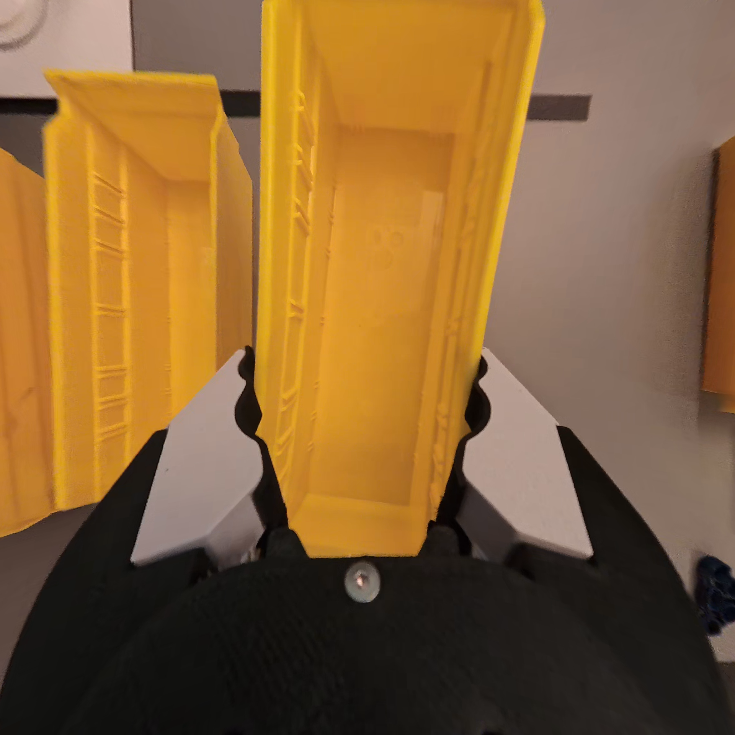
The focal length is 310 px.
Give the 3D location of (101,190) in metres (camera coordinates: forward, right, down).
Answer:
(0.224, -0.194, -0.129)

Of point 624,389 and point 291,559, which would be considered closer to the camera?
point 291,559

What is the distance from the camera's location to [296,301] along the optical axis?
169mm

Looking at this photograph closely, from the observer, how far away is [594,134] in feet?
0.980

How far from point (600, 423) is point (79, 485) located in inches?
17.68

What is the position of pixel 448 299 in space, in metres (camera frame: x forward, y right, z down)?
(0.180, 0.047, -0.039)

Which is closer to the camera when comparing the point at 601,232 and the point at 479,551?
the point at 479,551

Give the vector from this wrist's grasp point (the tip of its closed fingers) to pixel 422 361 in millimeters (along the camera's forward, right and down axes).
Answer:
(68, 41, 9)

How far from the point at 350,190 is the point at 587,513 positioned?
0.215m

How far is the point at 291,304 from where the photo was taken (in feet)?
0.533

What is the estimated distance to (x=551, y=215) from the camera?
302 mm

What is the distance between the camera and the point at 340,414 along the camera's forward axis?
8.88 inches

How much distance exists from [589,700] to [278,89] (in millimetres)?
192

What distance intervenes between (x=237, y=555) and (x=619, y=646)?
0.069 metres

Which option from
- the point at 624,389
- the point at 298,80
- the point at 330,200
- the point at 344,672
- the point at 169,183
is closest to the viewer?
the point at 344,672

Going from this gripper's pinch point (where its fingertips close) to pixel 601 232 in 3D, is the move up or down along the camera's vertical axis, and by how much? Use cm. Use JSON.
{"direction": "up", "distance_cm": 11.9}

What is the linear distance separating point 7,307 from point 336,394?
0.258m

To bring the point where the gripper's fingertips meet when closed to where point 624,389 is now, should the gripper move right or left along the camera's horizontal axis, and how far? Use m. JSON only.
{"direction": "right", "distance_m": 0.261}

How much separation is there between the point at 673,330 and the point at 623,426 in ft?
0.356

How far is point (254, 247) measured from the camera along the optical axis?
0.327m

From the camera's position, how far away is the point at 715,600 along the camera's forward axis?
333mm

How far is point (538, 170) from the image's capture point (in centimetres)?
29.9

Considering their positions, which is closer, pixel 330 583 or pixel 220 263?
pixel 330 583

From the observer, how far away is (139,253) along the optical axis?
0.847 ft

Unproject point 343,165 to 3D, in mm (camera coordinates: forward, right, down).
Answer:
(205, -16, -134)

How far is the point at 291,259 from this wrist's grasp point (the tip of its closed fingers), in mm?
56

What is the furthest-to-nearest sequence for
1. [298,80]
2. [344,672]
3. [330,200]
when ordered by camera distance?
[330,200] > [298,80] > [344,672]
